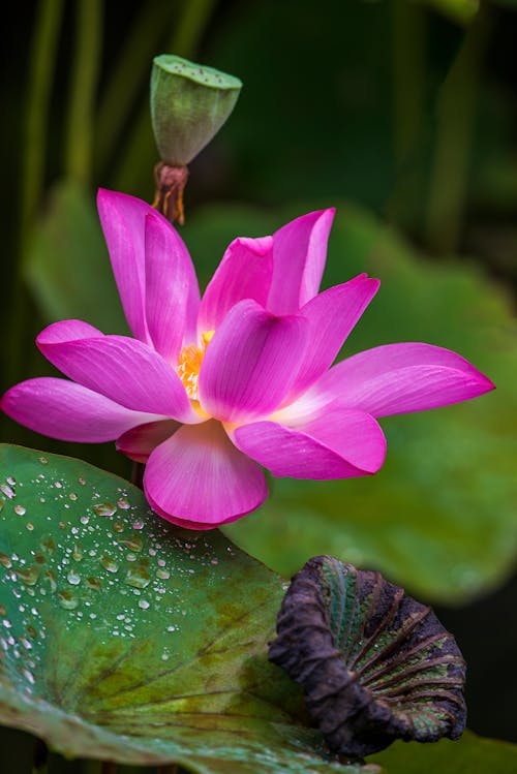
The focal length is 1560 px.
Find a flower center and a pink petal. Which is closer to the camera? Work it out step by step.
Flower center: at (192, 365), depth ≈ 81.8 cm
Pink petal: at (401, 380), depth ≈ 72.9 cm
Comparison: 72.9 < 81.8
Closer to the camera: pink petal
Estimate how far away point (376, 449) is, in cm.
70.8
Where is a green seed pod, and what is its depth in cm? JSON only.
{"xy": [188, 106], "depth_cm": 75.8}
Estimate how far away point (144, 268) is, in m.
0.757
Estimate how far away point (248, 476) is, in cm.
73.8
